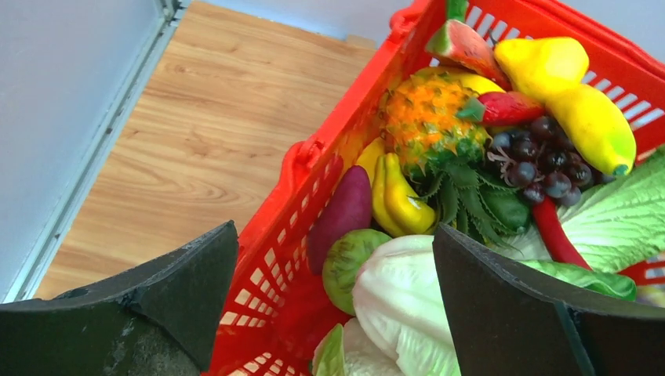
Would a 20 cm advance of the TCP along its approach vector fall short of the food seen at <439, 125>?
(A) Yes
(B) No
B
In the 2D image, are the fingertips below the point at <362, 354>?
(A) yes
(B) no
B
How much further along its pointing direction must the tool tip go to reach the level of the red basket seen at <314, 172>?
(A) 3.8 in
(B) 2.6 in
B
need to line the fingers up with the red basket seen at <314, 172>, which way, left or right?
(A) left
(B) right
A
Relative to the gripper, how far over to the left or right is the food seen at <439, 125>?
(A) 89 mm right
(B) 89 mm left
A
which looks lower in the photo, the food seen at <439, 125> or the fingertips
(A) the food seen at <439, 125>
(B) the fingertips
B
